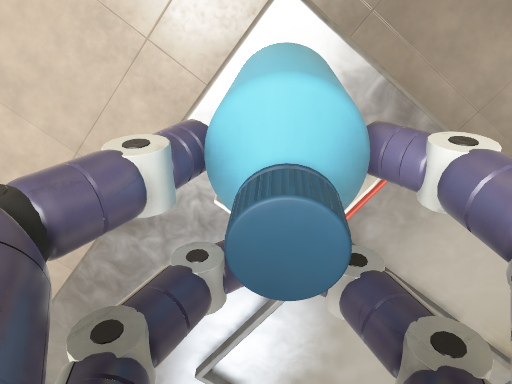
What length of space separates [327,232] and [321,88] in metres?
0.067

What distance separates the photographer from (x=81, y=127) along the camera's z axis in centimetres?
169.3

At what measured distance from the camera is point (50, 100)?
1.646 m

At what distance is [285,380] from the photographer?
1.107 meters

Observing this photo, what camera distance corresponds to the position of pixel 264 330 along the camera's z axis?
1026 millimetres

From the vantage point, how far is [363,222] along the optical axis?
0.873 metres

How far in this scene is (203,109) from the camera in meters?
0.773

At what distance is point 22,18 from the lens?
150.8cm

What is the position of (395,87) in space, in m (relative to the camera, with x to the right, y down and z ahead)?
(0.261, -0.196, 0.742)

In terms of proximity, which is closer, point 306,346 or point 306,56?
point 306,56

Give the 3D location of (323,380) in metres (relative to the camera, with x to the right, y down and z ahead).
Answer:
(0.188, 0.524, 1.102)

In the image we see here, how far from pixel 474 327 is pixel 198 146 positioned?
1.067 m

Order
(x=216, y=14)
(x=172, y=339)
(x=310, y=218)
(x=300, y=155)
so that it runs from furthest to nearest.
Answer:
(x=216, y=14) → (x=172, y=339) → (x=300, y=155) → (x=310, y=218)

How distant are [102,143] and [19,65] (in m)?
0.429

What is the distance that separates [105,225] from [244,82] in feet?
0.248

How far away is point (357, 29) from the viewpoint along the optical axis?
1.481 m

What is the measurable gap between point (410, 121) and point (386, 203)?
18.2cm

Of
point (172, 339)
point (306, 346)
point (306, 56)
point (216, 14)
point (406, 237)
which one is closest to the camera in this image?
point (172, 339)

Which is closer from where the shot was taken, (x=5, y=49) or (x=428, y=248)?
(x=428, y=248)

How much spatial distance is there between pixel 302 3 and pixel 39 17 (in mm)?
1264

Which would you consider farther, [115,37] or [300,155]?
[115,37]

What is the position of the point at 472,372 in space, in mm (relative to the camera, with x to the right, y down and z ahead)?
(69, 58, 127)

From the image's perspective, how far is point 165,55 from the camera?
5.081 feet
